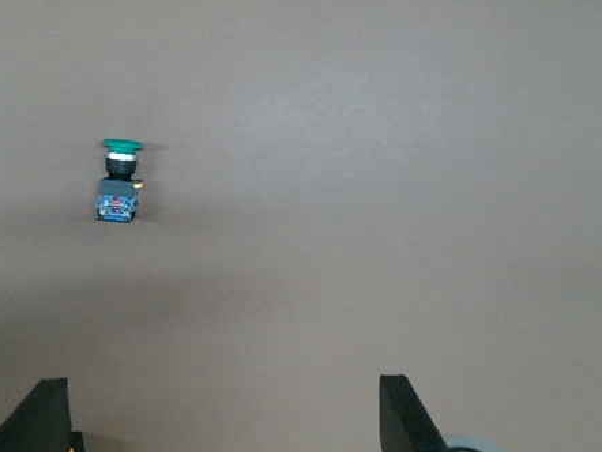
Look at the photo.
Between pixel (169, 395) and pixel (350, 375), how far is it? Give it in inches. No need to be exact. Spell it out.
Eight inches
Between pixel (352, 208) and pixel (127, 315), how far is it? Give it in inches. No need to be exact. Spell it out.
Ten inches
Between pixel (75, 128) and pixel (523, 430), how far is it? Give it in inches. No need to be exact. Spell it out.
Twenty-two inches
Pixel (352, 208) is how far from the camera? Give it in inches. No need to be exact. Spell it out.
Twenty-one inches
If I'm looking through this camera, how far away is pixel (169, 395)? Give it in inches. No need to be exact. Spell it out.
Twenty-two inches
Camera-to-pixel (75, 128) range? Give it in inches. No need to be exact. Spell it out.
Twenty inches
